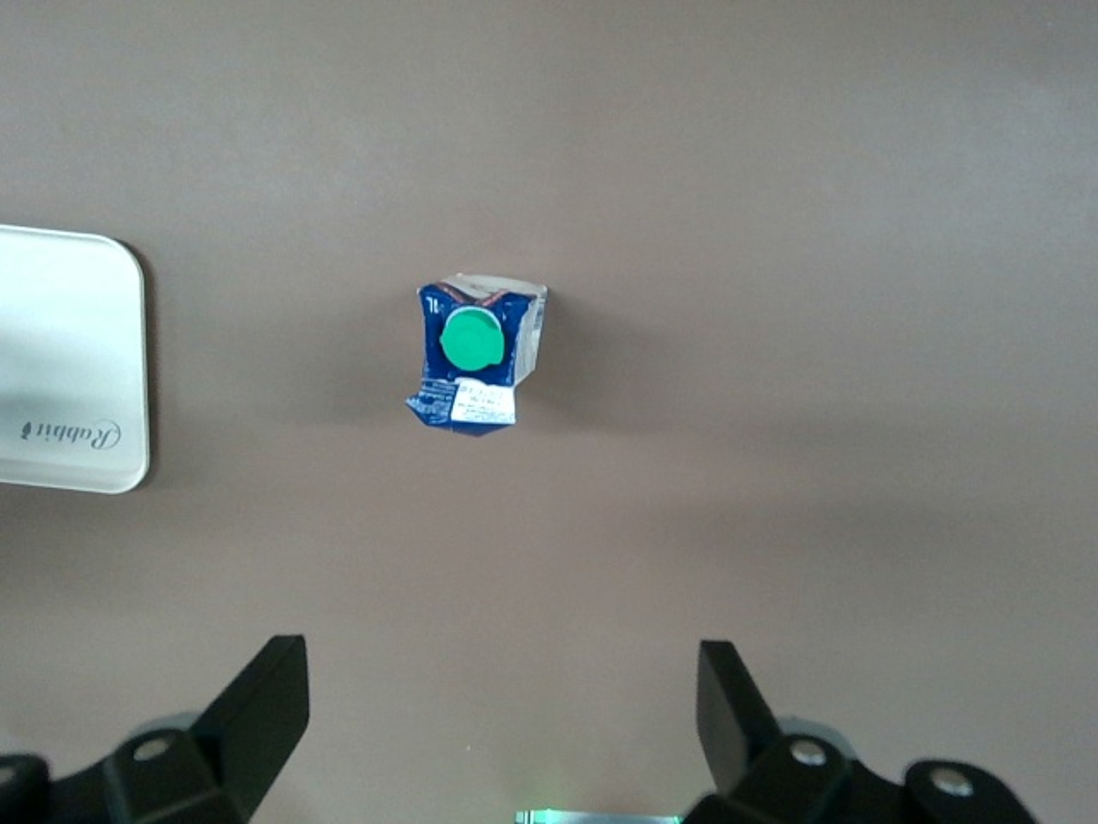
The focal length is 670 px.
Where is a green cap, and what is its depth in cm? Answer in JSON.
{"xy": [474, 333], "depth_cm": 36.1}
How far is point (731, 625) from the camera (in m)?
0.609
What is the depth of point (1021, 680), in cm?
61.5
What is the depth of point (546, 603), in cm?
60.7
